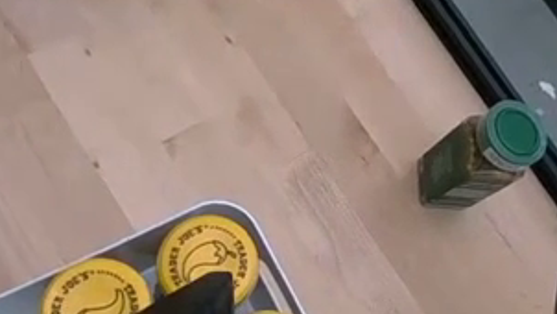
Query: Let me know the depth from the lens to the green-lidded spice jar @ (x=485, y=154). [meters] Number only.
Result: 0.381
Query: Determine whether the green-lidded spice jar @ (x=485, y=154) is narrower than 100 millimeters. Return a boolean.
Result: true
